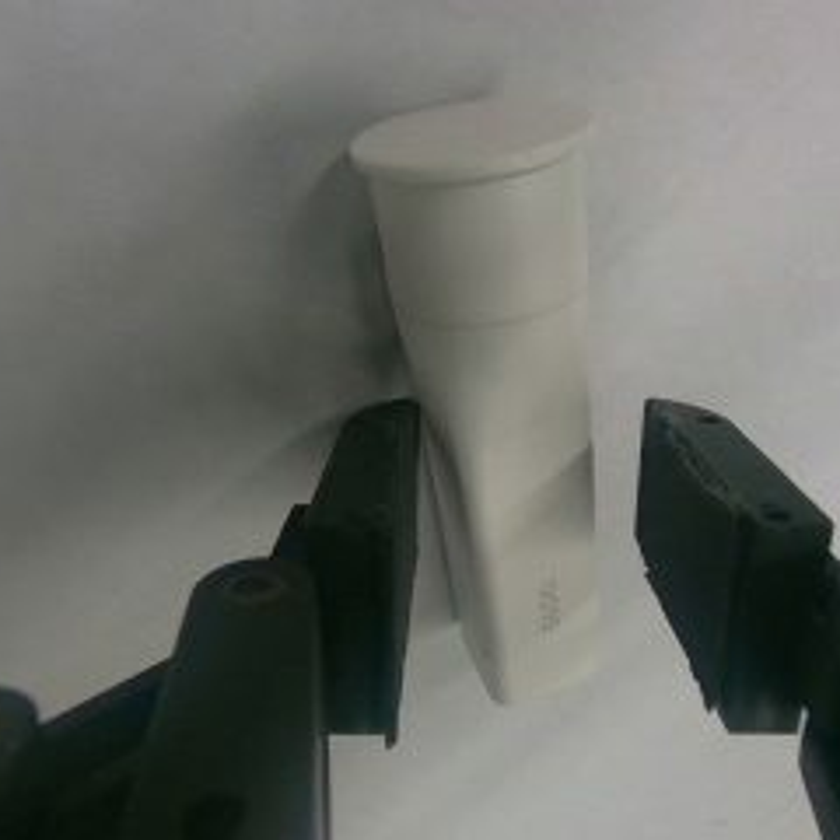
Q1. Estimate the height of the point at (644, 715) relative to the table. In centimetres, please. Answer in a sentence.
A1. The point at (644, 715) is 0.0 cm above the table.

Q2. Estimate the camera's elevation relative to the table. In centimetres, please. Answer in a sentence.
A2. The lens's height over the table is 10.1 cm.

